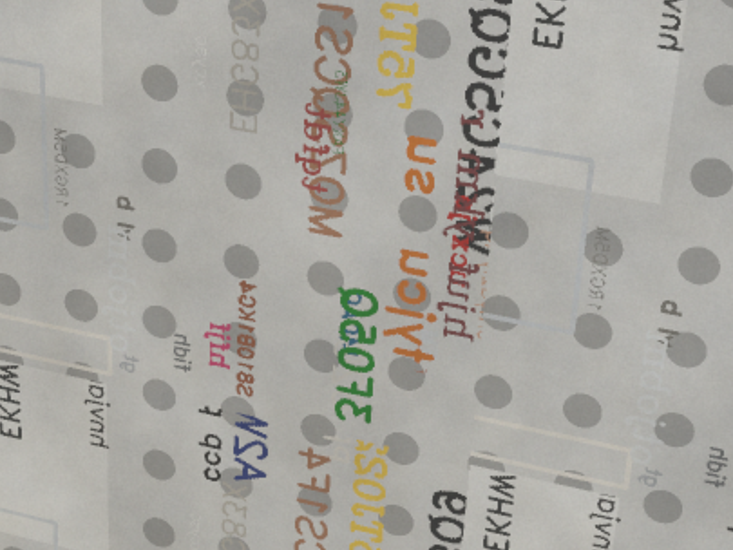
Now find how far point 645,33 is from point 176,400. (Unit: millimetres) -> 222
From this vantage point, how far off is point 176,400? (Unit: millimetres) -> 675
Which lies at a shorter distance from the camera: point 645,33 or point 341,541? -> point 645,33
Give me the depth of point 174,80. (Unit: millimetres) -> 617
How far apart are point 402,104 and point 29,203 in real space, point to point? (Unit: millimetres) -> 146
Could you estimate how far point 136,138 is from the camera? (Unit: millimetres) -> 631
